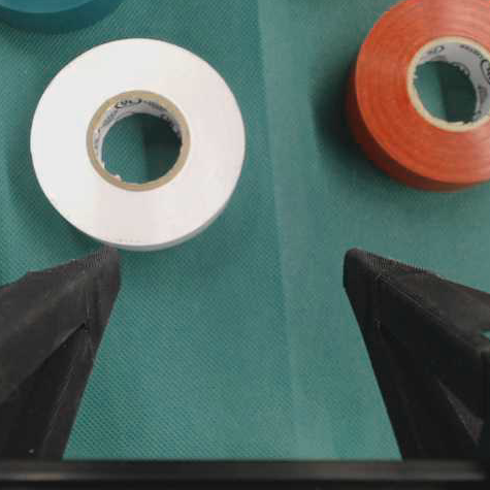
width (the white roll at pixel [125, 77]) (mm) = 75
